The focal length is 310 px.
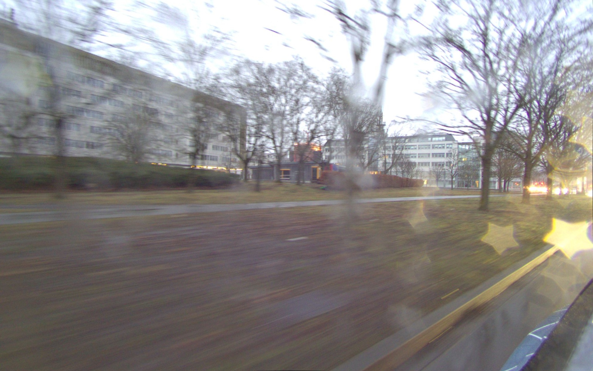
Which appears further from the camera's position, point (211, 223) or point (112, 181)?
point (112, 181)

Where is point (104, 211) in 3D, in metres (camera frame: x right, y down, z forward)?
(-5.93, 0.90, 9.65)

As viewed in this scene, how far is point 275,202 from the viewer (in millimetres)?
14852

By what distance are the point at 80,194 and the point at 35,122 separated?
315 inches

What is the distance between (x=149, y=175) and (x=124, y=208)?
1439cm

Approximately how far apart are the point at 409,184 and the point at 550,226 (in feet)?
186

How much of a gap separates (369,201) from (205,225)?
11.7 m

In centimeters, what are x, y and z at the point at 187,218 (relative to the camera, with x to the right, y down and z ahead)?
(-299, 101, 874)

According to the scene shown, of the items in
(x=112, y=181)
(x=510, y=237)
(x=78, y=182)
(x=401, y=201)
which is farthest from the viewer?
(x=112, y=181)

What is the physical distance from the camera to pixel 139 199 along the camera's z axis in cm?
1409

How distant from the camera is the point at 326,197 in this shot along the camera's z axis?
19.3 m

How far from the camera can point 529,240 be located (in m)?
7.17

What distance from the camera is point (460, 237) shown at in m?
7.30

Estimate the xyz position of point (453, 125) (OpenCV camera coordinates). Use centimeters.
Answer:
(814, -277, 1553)

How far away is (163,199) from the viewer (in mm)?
13927

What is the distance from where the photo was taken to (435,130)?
1739 centimetres

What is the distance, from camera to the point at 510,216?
12275 millimetres

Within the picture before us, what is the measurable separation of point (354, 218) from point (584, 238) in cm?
639

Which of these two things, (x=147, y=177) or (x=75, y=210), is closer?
(x=75, y=210)

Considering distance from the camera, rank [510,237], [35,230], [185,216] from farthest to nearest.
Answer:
[185,216] → [510,237] → [35,230]

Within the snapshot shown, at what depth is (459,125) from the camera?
15.4m

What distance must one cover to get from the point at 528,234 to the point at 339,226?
4.94 metres

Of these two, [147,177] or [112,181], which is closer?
[112,181]
